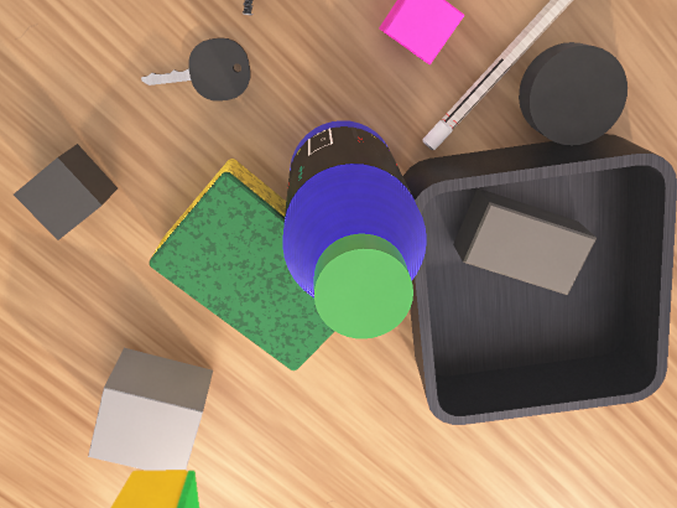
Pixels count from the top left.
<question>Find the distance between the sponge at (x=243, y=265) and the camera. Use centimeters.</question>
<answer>Approximately 32.0 cm.</answer>
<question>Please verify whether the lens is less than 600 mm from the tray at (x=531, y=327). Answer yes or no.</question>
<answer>Yes.</answer>
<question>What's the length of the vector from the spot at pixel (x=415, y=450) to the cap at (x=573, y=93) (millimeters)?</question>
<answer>218 mm</answer>
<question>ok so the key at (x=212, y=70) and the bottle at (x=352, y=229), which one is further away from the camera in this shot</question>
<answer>Probably the key.</answer>
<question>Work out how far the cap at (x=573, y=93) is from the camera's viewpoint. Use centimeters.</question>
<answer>The cap at (x=573, y=93) sits about 31.1 cm away.</answer>
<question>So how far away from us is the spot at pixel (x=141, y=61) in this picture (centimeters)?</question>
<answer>About 31.4 cm from the camera.</answer>
